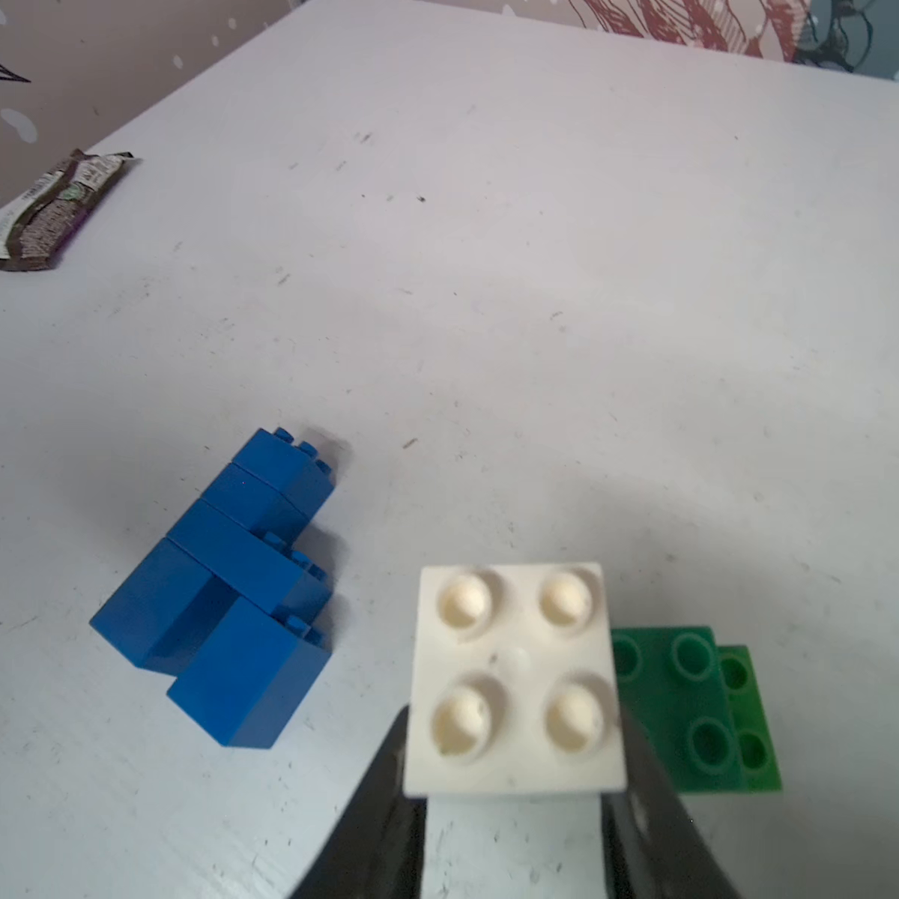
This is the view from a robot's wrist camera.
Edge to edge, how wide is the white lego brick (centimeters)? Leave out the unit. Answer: 3.1
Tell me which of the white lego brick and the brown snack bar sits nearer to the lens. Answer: white lego brick
